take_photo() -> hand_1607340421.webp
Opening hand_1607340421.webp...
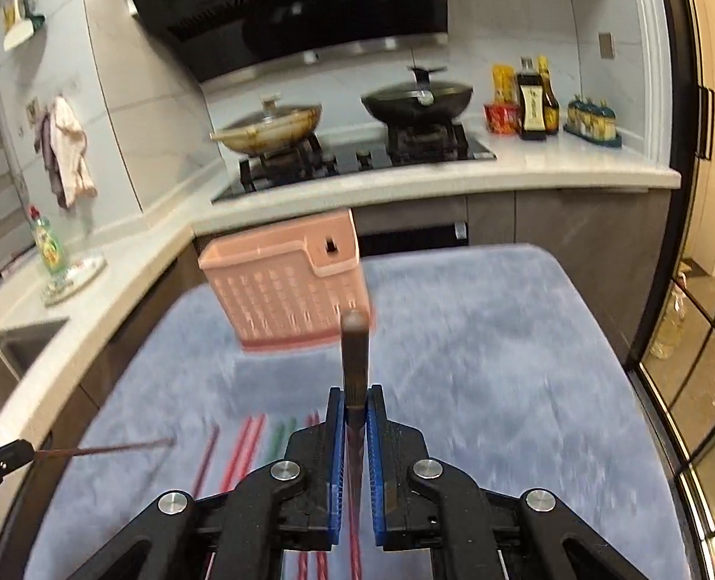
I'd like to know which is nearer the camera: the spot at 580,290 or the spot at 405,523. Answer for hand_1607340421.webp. It's the spot at 405,523.
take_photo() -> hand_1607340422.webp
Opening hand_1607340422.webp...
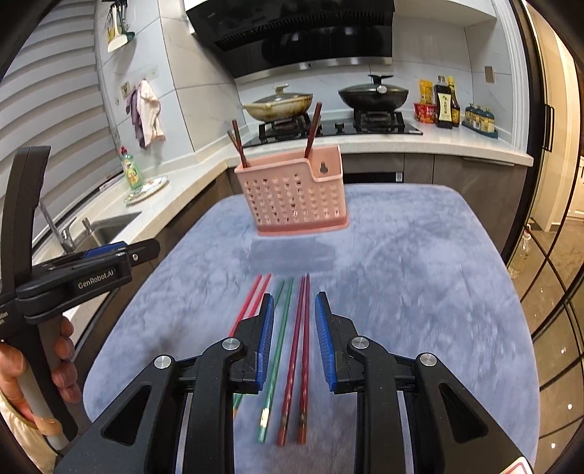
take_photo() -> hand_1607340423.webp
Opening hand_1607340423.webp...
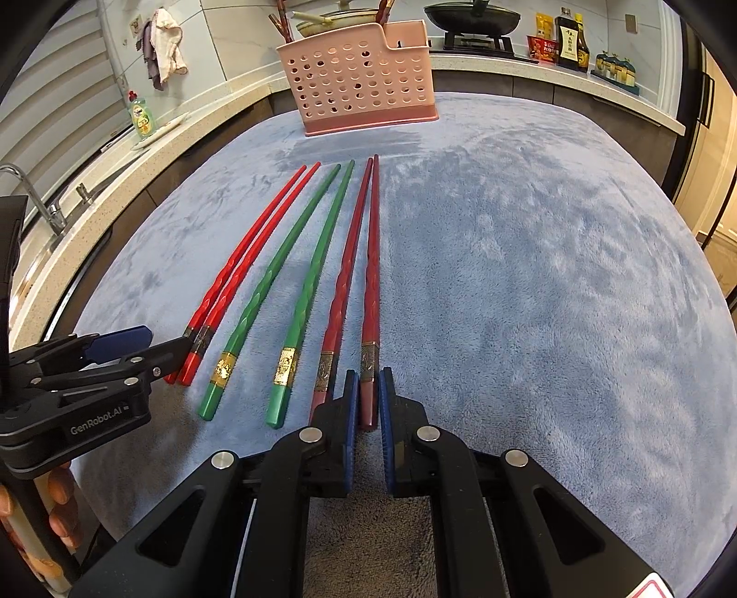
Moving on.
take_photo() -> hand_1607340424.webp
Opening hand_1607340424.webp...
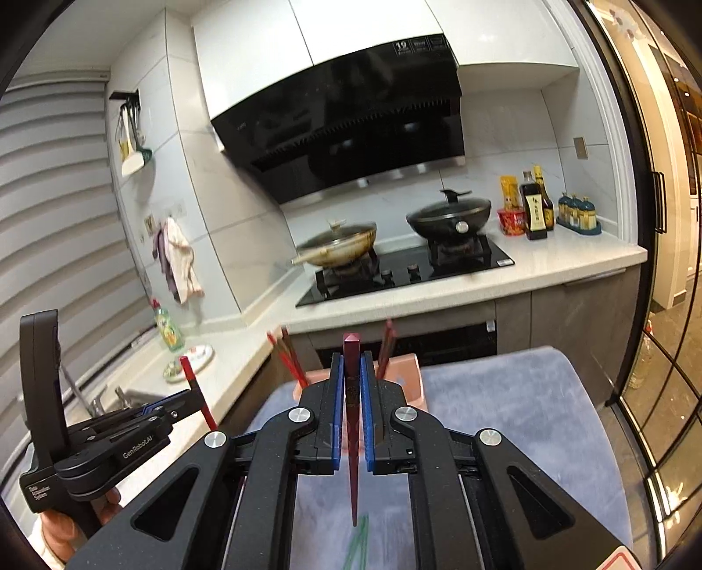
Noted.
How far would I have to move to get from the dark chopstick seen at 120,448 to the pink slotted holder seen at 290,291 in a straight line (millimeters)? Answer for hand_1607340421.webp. 308 millimetres or so.
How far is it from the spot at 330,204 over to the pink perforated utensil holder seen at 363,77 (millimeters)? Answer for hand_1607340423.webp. Best guess: 205 millimetres.
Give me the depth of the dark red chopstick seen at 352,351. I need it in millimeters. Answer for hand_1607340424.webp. The camera is 115 millimetres from the dark red chopstick seen at 352,351.
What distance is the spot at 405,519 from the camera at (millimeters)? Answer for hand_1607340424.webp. The spot at 405,519 sits about 269 millimetres away.
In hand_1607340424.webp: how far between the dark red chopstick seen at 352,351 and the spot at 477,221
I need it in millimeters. That's roughly 851 millimetres.
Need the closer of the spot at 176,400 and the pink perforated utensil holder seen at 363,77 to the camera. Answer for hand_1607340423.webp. The spot at 176,400 is in front.
